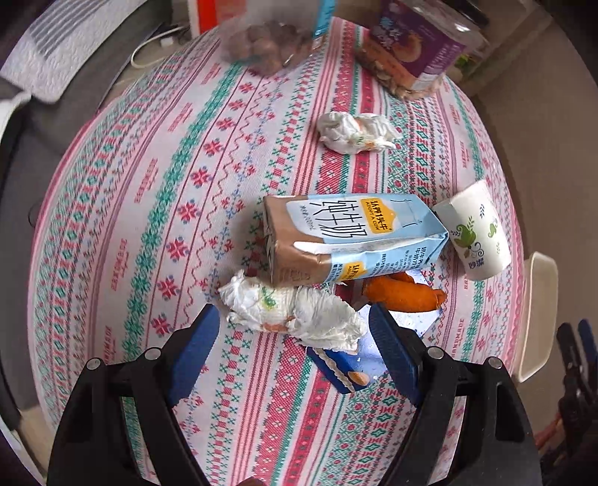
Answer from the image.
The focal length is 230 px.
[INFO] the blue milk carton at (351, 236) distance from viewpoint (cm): 13.3
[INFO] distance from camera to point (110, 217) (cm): 14.5
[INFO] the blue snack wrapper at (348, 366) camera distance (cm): 14.3
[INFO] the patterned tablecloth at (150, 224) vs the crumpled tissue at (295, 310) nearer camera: crumpled tissue
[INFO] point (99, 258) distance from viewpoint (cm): 13.8
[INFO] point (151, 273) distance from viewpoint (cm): 14.6
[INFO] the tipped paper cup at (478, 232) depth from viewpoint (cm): 14.8
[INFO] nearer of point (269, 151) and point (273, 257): point (273, 257)
